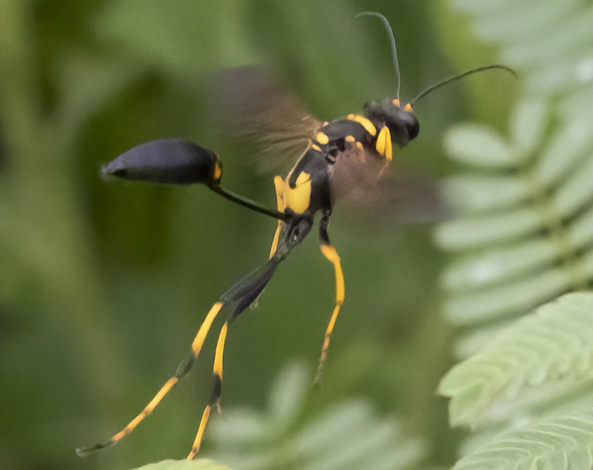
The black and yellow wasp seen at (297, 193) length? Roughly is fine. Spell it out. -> twenty-nine millimetres
